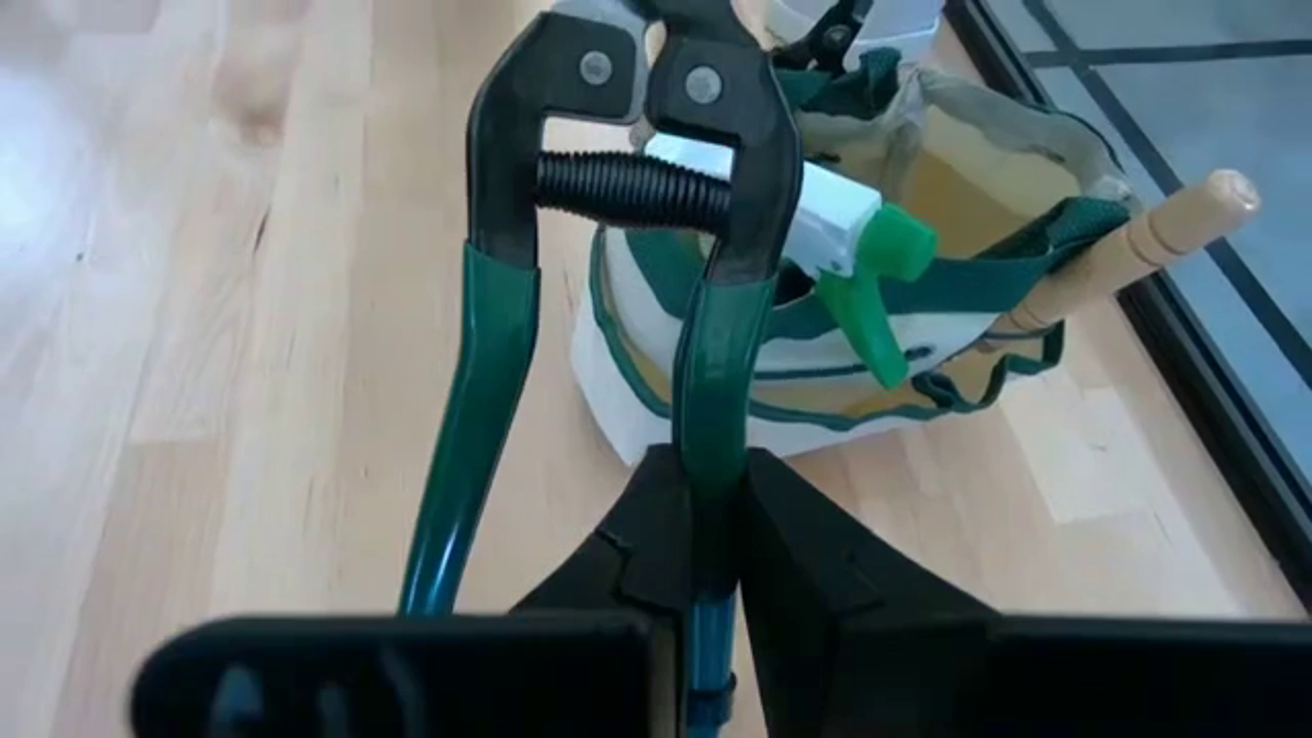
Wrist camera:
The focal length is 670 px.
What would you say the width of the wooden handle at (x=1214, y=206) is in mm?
16 millimetres

